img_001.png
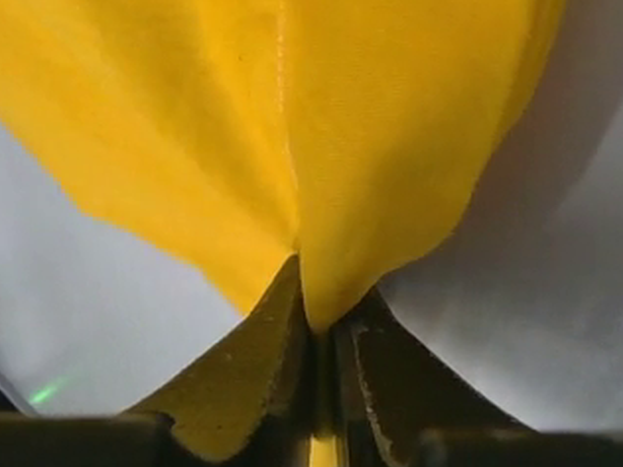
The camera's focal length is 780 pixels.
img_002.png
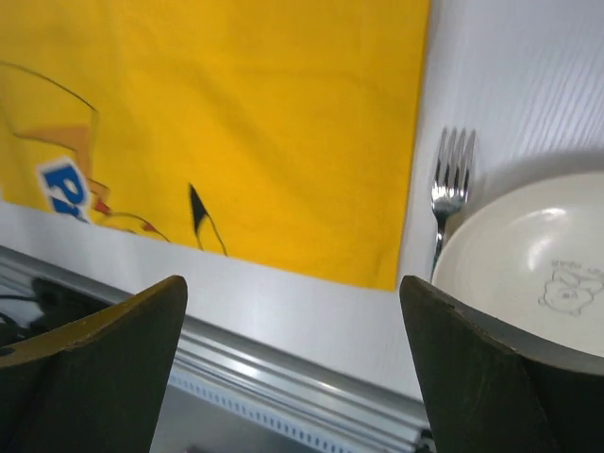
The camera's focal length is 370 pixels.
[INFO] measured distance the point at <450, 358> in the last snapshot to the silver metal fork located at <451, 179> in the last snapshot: 0.20 meters
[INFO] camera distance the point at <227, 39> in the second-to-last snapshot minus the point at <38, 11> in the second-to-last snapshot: -0.03 meters
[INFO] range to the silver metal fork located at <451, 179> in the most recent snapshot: 0.28 meters
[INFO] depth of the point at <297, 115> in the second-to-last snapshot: 0.11 meters
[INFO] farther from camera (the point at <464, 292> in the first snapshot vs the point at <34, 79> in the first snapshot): The point at <34, 79> in the first snapshot
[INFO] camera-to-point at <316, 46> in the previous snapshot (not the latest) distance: 0.10 meters
